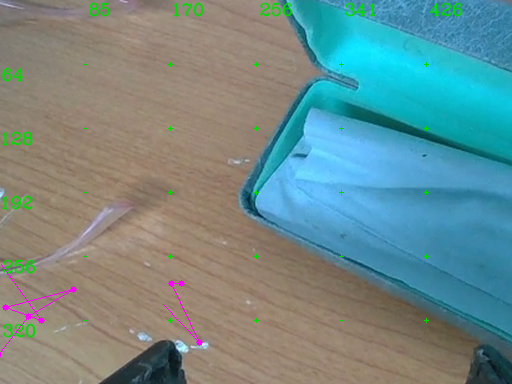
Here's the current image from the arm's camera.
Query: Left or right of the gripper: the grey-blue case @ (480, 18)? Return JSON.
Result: {"result": "right"}
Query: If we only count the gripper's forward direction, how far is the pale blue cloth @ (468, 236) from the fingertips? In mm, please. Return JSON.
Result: {"result_mm": 87}
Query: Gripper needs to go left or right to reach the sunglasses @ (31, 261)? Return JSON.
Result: {"result": "left"}
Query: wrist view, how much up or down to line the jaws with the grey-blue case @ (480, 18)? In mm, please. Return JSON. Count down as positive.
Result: {"down_mm": -56}
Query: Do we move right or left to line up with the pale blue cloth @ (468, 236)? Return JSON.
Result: {"result": "right"}
